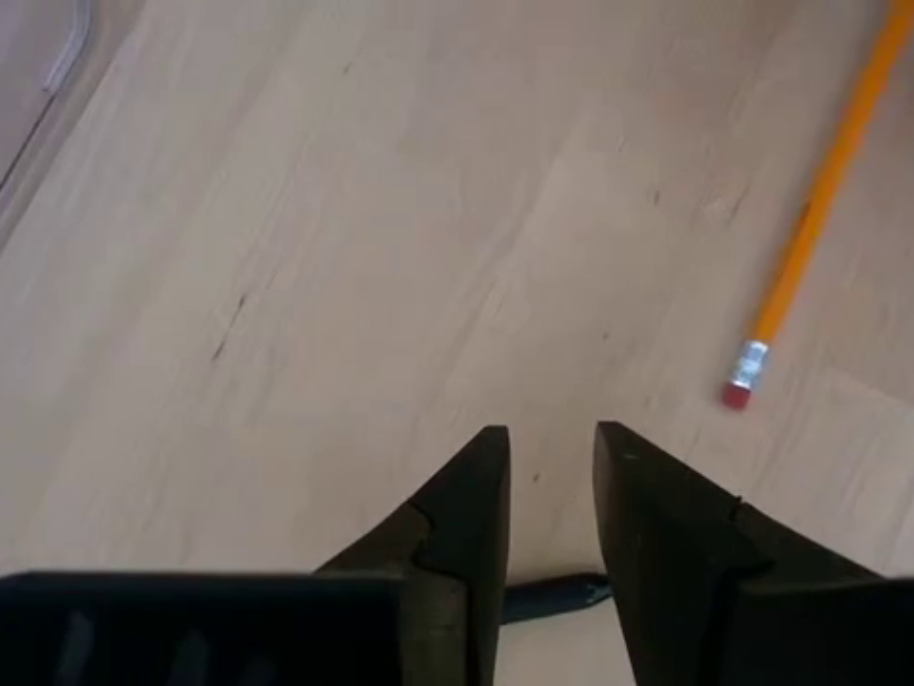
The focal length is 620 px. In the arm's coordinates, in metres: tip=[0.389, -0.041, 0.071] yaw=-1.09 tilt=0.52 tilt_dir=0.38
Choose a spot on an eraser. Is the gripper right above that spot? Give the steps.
Eraser: pixel (741, 395)
Spot straight below the gripper: (504, 456)
Error right in the image ≈ 0.071 m
Error up in the image ≈ 0.018 m
Image right, in the arm's axes = (cos(yaw), sin(yaw)) = (cos(-1.09), sin(-1.09)) = (0.462, -0.887)
Image up, in the arm's axes = (-sin(yaw), cos(yaw)) = (0.887, 0.462)
Move = error right · image right + error up · image up = 0.071 · (0.462, -0.887) + 0.018 · (0.887, 0.462) = (0.049, -0.055) m
New position = tip + move = (0.389, -0.041) + (0.049, -0.055) = (0.438, -0.096) m
Distance to move = √(0.049² + (-0.055)²) = 0.074 m
Lined up (within 0.02 m)? 0.074 ≥ 0.02, so no
